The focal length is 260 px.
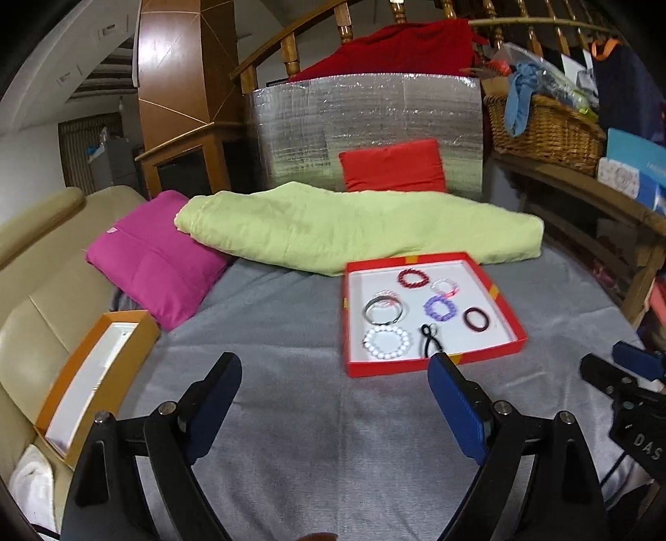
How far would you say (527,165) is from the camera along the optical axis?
0.606 m

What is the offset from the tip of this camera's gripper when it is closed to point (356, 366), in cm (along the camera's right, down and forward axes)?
(3.0, 6.8, 18.2)

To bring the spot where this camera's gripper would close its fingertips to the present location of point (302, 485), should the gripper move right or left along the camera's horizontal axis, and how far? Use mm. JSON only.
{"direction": "left", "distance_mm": 31}

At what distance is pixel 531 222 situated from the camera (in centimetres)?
47.2

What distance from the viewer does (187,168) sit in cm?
85.3

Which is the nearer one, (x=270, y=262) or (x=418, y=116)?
(x=270, y=262)

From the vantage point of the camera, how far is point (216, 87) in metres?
0.729

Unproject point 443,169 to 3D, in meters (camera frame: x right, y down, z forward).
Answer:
(0.476, -0.495, 0.935)

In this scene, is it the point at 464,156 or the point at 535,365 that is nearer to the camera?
the point at 535,365

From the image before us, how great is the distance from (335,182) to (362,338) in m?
0.853

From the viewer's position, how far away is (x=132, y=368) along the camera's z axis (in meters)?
0.349

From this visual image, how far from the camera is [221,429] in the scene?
26.8 cm

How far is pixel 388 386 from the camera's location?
0.304 m

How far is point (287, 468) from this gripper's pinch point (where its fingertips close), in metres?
0.198

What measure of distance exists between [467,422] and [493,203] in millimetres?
1256

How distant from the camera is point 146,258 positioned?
1.553 ft

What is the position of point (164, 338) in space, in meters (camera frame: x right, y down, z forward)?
(-0.345, 0.109, 0.435)

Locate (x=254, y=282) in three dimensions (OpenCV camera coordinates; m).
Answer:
(-0.175, -0.006, 0.552)

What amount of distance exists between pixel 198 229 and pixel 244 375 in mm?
352

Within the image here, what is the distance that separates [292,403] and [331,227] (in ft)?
1.245

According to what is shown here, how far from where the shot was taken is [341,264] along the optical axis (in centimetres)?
53.0

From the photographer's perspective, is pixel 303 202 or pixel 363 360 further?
pixel 303 202

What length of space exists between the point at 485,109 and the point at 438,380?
3.755 ft

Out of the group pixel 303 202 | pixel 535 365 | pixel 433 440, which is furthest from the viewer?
pixel 303 202

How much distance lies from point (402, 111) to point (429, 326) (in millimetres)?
911

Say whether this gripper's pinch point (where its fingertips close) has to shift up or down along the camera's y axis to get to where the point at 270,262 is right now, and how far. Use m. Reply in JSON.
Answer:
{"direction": "up", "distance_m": 0.084}

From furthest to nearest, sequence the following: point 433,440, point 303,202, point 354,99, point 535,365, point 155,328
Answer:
1. point 354,99
2. point 303,202
3. point 155,328
4. point 535,365
5. point 433,440
